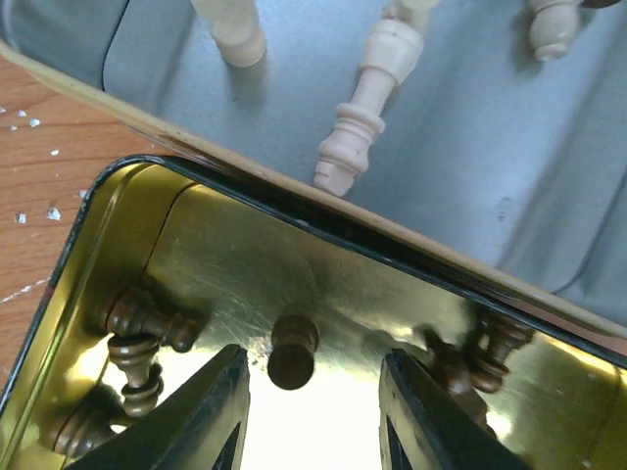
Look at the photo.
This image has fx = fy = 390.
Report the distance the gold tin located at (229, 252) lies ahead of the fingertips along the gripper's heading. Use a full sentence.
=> Only counting the approach direction, the gold tin located at (229, 252) is forward of the fingertip plane by 4.6 centimeters.
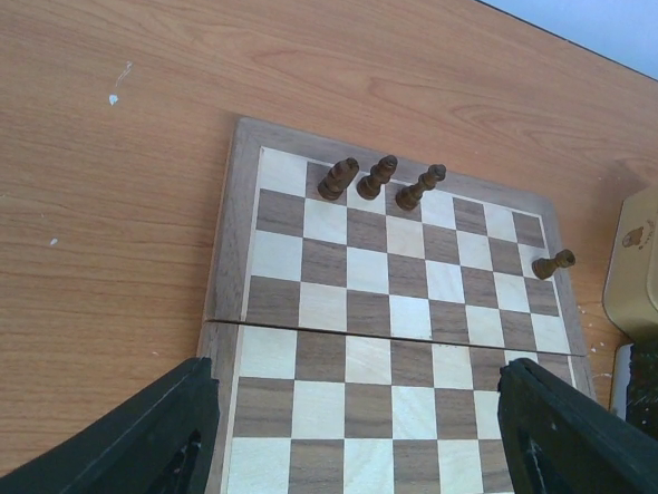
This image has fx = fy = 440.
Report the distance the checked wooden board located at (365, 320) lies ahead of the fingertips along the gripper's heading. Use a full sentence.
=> Only counting the approach direction, the checked wooden board located at (365, 320) is forward of the fingertip plane by 15.5 centimeters.
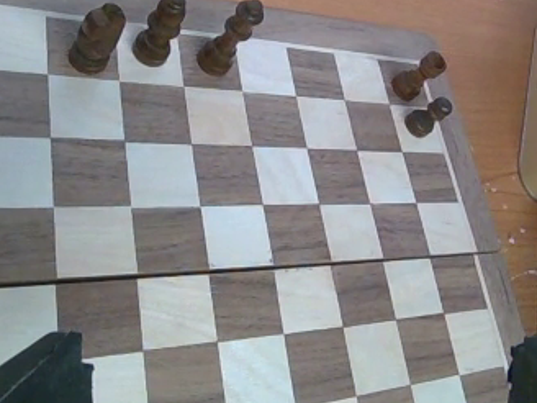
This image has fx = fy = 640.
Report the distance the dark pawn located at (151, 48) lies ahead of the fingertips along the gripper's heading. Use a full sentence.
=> Only counting the approach direction, the dark pawn located at (151, 48) is forward of the fingertip plane by 21.1 centimeters.
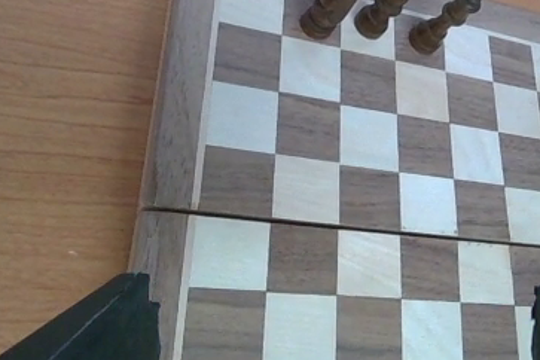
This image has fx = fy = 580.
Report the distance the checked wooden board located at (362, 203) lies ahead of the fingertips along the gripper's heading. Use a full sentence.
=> Only counting the approach direction, the checked wooden board located at (362, 203) is forward of the fingertip plane by 14.9 centimeters.
